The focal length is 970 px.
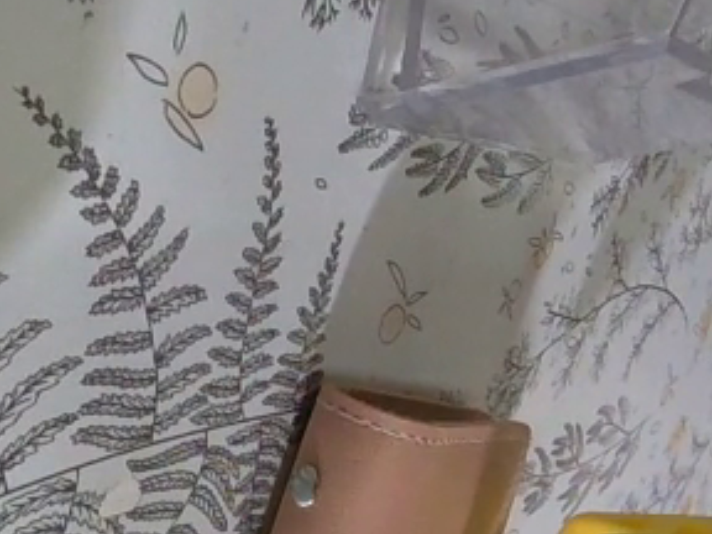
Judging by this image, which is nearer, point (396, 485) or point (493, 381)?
point (396, 485)

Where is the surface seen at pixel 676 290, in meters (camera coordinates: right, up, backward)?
(0.108, -0.008, -0.339)

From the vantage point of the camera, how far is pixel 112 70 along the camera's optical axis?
0.373ft

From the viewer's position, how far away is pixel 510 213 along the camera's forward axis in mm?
216

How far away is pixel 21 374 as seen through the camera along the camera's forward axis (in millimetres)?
114

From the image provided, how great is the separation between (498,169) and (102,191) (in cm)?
10.8

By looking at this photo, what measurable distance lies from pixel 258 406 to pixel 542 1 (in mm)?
101

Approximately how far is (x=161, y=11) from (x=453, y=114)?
6.2cm

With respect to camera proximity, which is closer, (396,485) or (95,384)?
(95,384)

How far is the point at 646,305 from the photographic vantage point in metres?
0.317

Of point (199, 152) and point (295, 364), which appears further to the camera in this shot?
point (295, 364)

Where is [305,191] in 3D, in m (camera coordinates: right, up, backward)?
(-0.008, 0.012, -0.152)

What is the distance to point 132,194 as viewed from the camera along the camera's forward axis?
0.122 m

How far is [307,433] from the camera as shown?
0.530ft

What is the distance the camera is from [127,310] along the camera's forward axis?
12.6 centimetres

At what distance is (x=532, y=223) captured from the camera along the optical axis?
0.227 meters

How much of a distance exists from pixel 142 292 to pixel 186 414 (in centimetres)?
2.4

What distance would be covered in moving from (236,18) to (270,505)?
8.5cm

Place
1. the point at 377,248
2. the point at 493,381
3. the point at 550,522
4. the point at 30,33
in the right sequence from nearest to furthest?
the point at 30,33, the point at 377,248, the point at 493,381, the point at 550,522

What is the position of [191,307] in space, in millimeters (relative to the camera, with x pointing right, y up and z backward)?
(-24, -6, -137)

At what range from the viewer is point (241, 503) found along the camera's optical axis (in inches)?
6.31

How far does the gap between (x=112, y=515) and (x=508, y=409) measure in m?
0.130

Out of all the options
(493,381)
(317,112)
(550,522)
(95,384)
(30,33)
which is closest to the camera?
(30,33)
